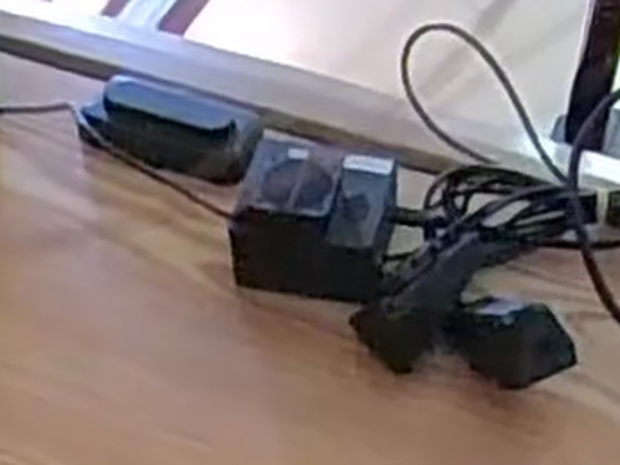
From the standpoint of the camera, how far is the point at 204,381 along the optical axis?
65.8 centimetres

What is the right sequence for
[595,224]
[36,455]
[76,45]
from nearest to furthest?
[36,455] < [595,224] < [76,45]

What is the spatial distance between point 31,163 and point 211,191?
4.39 inches

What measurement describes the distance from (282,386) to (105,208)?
0.545 feet

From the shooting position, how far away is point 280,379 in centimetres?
65.0

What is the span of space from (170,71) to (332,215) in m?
0.21

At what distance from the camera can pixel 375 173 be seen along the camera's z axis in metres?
0.70

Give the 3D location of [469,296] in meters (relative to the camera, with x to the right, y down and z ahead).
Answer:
(0.083, 0.033, 0.683)

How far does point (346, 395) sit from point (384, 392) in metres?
0.02

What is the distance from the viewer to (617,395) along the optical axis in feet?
2.09

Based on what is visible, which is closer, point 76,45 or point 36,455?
point 36,455

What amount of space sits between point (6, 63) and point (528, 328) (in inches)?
15.66

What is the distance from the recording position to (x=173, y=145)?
757 millimetres

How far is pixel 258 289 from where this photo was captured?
693mm

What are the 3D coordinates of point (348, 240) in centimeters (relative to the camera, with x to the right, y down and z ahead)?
(2.0, 0.4, 66.5)

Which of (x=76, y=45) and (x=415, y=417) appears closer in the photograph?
(x=415, y=417)

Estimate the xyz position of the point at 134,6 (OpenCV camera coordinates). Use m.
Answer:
(-0.307, -0.394, 2.277)

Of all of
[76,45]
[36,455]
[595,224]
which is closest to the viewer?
[36,455]

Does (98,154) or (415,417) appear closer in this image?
(415,417)

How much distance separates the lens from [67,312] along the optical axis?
702 mm

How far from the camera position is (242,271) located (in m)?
0.69

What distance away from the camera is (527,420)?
0.63 m

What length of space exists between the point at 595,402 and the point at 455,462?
76mm
